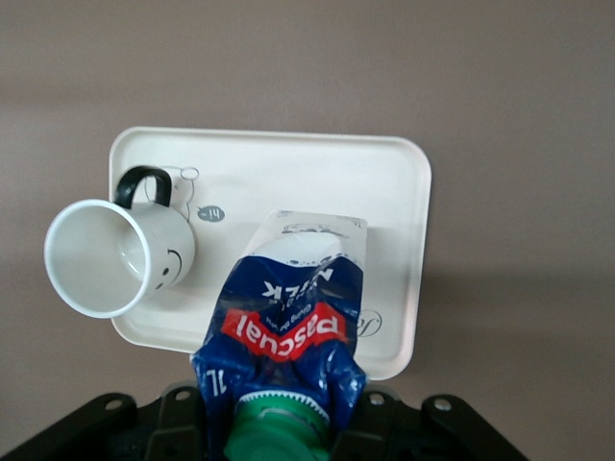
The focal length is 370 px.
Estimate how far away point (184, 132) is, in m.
0.358
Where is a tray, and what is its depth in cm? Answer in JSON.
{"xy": [233, 177], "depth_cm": 35.5}
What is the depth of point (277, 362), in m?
0.111
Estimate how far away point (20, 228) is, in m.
0.404
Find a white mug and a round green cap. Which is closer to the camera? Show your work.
White mug: at (113, 254), depth ≈ 35.3 cm
Round green cap: at (276, 427), depth ≈ 9.6 cm
Comparison: 9.6 < 35.3
Answer: round green cap
